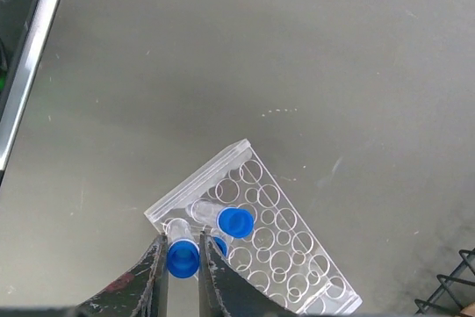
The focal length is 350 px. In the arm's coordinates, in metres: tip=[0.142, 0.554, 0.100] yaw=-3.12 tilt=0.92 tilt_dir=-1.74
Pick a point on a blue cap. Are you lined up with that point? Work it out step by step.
Blue cap: at (235, 221)
Spot straight below the gripper: (185, 242)
Gap right in the image ≈ 0.022 m
Gap up in the image ≈ 0.009 m
Image right, in the arm's axes = (cos(yaw), sin(yaw)) = (cos(-3.12), sin(-3.12)) = (-1.000, -0.022)
Image up, in the arm's axes = (-sin(yaw), cos(yaw)) = (0.022, -1.000)
Move = gap right × image right + gap up × image up = 0.022 × (-1.000, -0.022) + 0.009 × (0.022, -1.000) = (-0.022, -0.009) m
New position = tip + move = (0.142, 0.554) + (-0.022, -0.009) = (0.120, 0.545) m
Length of the move = √((-0.022)² + (-0.009)²) = 0.024 m
Lined up (within 0.02 m)? 0.024 ≥ 0.02, so no
